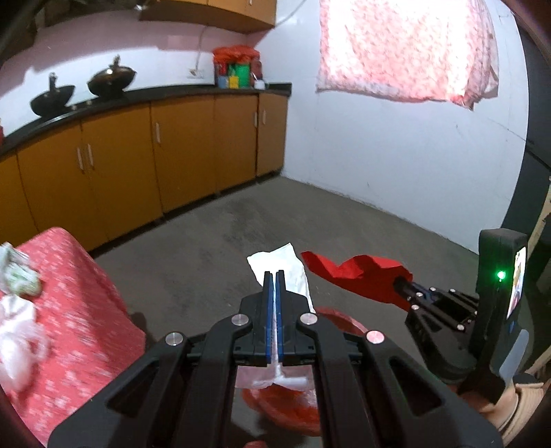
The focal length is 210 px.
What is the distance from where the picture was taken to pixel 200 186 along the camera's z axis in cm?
130.8

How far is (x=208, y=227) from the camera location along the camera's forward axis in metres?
1.201

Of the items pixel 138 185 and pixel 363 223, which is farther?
pixel 363 223

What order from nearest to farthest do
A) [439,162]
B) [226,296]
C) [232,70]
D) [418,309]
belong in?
[418,309]
[226,296]
[439,162]
[232,70]

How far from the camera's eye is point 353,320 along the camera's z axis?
0.425m

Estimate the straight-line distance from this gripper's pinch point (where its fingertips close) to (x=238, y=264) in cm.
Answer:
86.4

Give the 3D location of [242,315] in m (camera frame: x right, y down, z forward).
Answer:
(-0.013, 0.037, 0.080)

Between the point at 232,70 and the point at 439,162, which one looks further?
the point at 232,70

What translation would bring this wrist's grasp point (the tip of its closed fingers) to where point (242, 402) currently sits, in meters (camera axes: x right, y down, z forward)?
(-0.094, 0.481, 0.317)

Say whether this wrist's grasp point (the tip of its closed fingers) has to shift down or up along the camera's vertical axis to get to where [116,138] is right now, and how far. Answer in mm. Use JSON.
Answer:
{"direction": "up", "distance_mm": 451}

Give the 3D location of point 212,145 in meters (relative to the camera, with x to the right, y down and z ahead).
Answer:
(-0.398, -0.499, 1.252)

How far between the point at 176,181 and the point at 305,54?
1414 millimetres

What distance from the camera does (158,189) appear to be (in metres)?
1.074

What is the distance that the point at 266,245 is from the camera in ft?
3.594

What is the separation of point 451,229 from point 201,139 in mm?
1824

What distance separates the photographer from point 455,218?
1111mm

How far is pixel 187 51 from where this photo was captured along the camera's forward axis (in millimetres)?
1210

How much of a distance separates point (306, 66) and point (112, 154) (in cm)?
153.0

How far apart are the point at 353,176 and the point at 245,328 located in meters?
1.648

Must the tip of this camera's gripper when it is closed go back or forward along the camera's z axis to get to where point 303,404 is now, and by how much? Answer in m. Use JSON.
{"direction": "forward", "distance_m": 0.241}

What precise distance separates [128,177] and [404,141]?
1697 mm

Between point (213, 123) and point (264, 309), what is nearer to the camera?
point (264, 309)

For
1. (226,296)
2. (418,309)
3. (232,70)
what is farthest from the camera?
(232,70)

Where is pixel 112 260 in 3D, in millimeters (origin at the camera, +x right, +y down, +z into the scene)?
(-878, 197, 881)

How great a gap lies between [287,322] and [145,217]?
4.083 feet

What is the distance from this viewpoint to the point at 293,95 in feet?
5.126

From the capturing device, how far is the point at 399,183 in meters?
1.321
